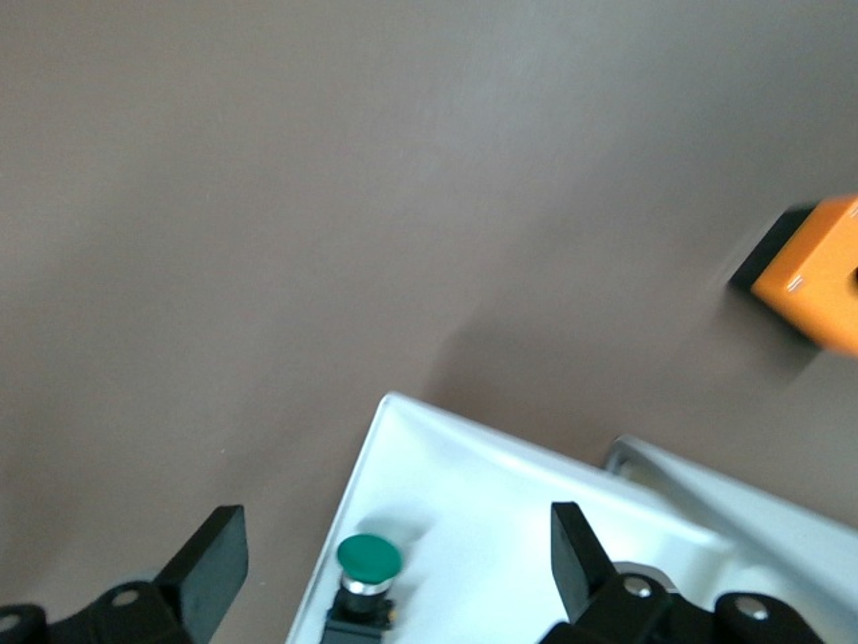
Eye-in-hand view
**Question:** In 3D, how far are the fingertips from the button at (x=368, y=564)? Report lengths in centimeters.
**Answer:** roughly 14.6 centimeters

